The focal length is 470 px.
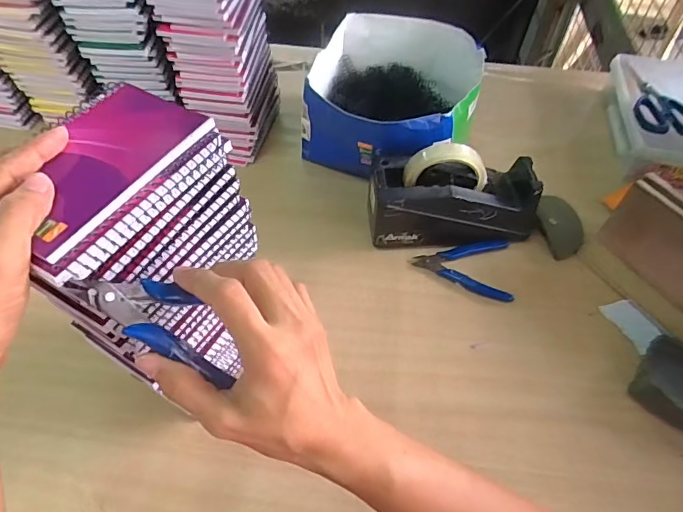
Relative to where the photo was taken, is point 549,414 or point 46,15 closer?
point 549,414

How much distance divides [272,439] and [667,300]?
55.8 centimetres

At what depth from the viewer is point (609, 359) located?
1.794ft

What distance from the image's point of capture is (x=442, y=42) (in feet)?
2.287

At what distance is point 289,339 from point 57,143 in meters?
0.189

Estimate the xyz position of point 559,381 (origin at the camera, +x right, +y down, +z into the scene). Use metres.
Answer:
(0.250, 0.144, 0.535)

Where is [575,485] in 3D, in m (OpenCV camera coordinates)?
(0.240, 0.235, 0.478)

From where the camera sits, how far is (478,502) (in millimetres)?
312

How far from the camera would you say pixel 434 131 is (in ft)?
1.907

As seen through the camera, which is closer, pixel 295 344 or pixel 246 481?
pixel 295 344

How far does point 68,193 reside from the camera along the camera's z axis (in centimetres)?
29.6

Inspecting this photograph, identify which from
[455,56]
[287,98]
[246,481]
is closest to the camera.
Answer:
[246,481]

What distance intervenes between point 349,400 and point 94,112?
256 mm

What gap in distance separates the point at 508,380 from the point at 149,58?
60.2cm

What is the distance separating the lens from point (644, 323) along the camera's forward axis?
1.882ft

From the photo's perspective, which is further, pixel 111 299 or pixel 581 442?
pixel 581 442

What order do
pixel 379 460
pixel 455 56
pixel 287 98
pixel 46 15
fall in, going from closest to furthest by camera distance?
pixel 379 460, pixel 46 15, pixel 455 56, pixel 287 98

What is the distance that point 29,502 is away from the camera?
1.480 ft

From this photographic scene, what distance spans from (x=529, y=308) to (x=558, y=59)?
6.771 feet

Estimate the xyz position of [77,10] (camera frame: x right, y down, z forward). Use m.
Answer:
(-0.316, -0.295, 0.574)

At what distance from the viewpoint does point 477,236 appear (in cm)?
61.9

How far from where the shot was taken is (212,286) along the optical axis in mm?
262

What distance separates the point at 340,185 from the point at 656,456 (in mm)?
502
